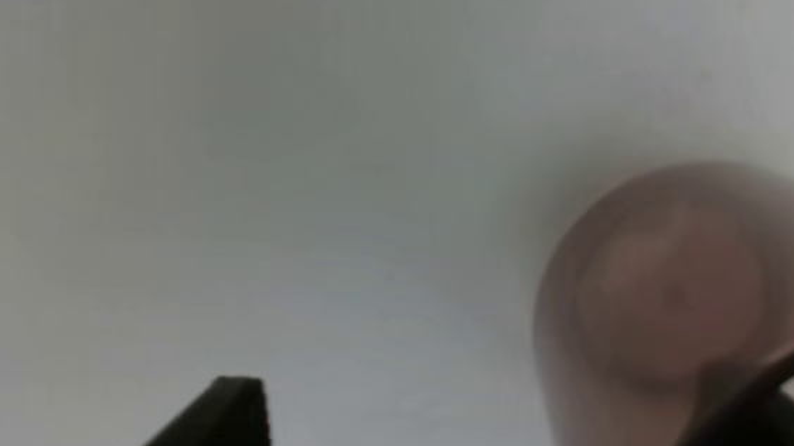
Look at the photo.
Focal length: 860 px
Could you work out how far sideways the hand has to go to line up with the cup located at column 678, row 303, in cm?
3.9 cm right
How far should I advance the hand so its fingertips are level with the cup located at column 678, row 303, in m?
~0.040 m
